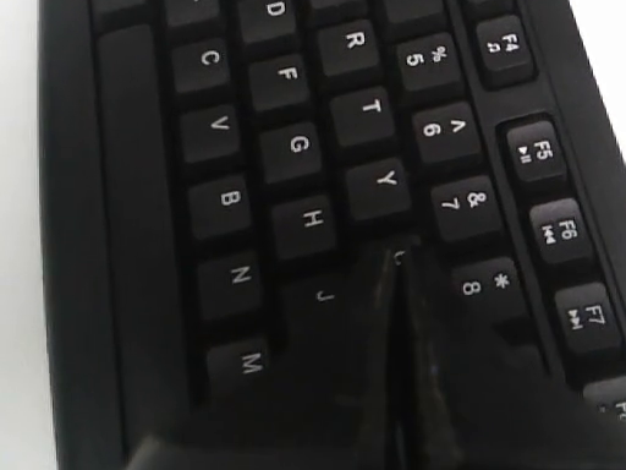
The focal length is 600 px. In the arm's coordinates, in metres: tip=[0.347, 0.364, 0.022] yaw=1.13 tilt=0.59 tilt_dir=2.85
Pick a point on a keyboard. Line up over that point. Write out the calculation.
Keyboard: pixel (297, 74)
Where the gripper would land: (402, 319)
Gap right in the picture ≈ -0.027 m
Gap up in the picture ≈ 0.060 m
Picture right, in the arm's axes = (cos(yaw), sin(yaw)) = (cos(1.13), sin(1.13)) = (0.427, 0.904)
Picture up, in the arm's axes = (-sin(yaw), cos(yaw)) = (-0.904, 0.427)
Move = gap right × picture right + gap up × picture up = -0.027 × (0.427, 0.904) + 0.060 × (-0.904, 0.427) = (-0.066, 0.001) m
New position = tip + move = (0.347, 0.364) + (-0.066, 0.001) = (0.281, 0.365) m
Distance to move = √((-0.066)² + 0.001²) = 0.066 m
Lined up already (within 0.02 m)? 0.066 ≥ 0.02, so no
